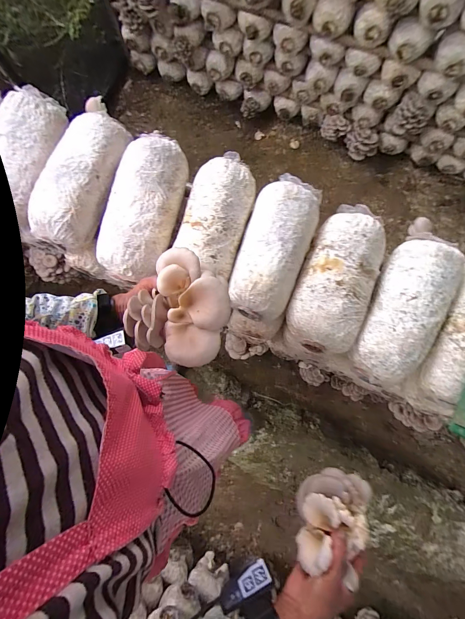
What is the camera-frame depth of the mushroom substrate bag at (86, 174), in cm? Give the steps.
Edges: (99, 96), (44, 242)
True span across the view ~ 36.3 cm
Span in pixels = sqrt((99 - 44)**2 + (242 - 96)**2) = 156 px
Focal length ~ 290 px
Depth = focal length * true span / span in pixels = 290 * 36.3 / 156 = 67.5 cm
